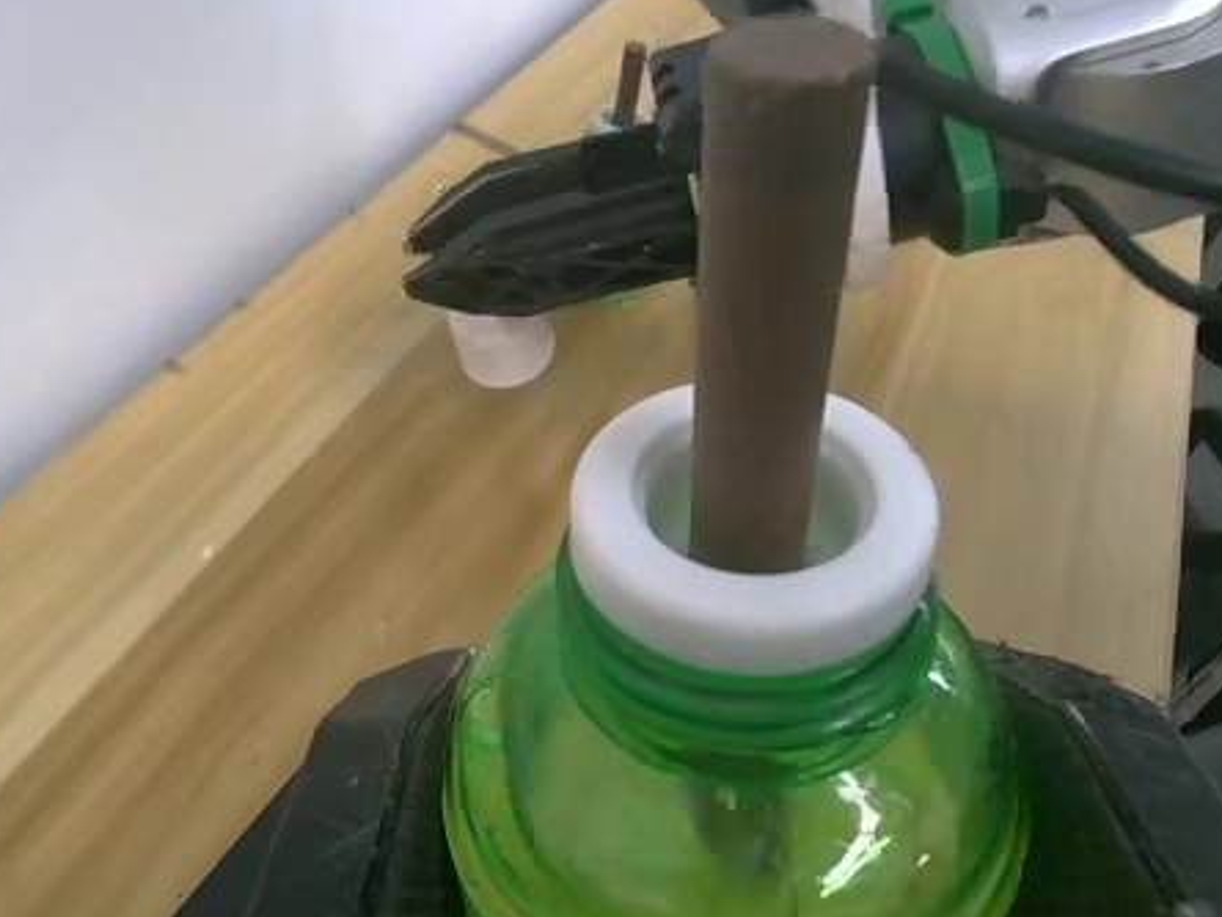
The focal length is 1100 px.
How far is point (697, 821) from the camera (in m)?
0.068
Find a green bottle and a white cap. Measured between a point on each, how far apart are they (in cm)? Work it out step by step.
Green bottle: pixel (736, 810), depth: about 6.8 cm
White cap: pixel (711, 618), depth: about 6.1 cm
Gap in the image plane: about 1.2 cm
Depth gap = 6.8 - 6.1 = 0.7 cm
Total distance = sqrt(gap in the image plane^2 + depth gap^2) = sqrt(1.2^2 + 0.7^2) = 1.4 cm
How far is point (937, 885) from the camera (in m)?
0.070
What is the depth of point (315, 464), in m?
0.290
